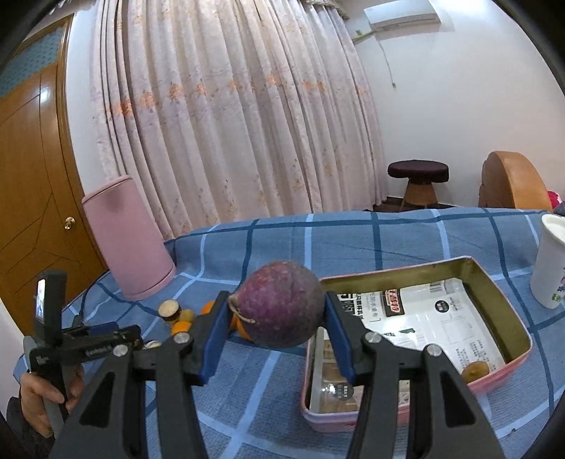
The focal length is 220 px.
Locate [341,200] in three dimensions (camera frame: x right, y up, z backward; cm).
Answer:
(56.2, 35.1, -178.1)

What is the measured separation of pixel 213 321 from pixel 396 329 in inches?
7.45

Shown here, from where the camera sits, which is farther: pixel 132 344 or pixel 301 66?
pixel 301 66

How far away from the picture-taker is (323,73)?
1.387 m

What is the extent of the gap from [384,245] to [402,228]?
0.040 metres

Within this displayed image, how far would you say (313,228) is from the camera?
1.096 feet

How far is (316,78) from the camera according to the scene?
53.76 inches

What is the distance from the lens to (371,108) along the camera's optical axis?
1.833 meters

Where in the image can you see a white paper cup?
(548,260)

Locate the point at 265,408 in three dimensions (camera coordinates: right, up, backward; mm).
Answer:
(-9, -145, -147)

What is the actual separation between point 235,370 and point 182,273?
263mm

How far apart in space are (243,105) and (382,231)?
1.180 meters

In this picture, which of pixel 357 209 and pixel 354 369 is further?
pixel 357 209

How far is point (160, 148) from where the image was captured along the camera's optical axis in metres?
0.847

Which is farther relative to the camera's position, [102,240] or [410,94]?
[410,94]

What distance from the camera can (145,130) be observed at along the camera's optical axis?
78.9 cm

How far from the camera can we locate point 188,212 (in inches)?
40.90

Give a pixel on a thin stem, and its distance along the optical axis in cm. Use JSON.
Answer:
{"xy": [233, 305], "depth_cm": 10.6}

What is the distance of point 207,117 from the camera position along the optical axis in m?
0.972
